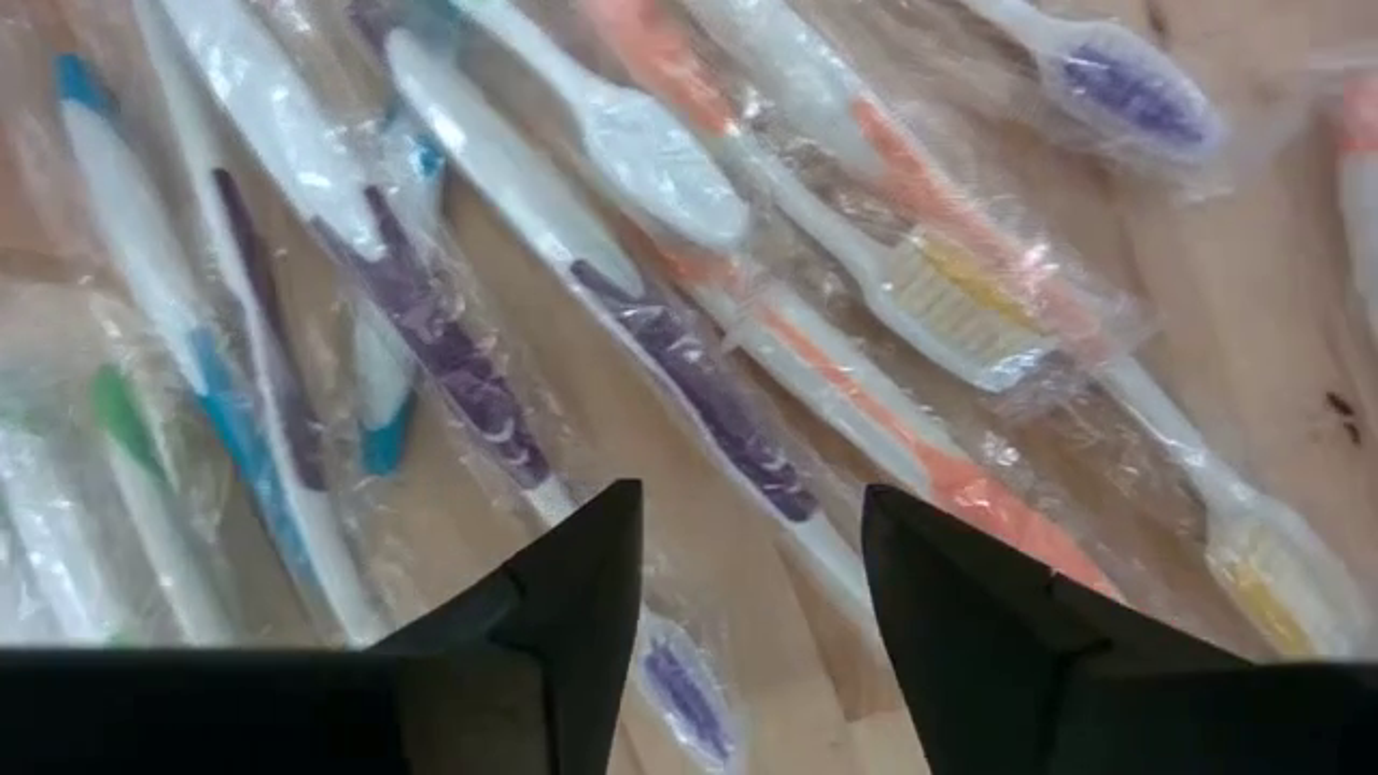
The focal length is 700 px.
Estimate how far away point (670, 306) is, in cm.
12.7
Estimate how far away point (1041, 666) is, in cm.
6.1
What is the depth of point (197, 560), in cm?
14.2
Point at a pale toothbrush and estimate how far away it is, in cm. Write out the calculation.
Pixel: (246, 67)
Edge pixels: (348, 270), (404, 229)
Size in pixels = √((404 − 348)² + (270 − 229)²) = 69 px
True size ≈ 1.3 cm
Depth = focal length × true size / size in pixels = 700 × 1.3 / 69 = 13.2 cm
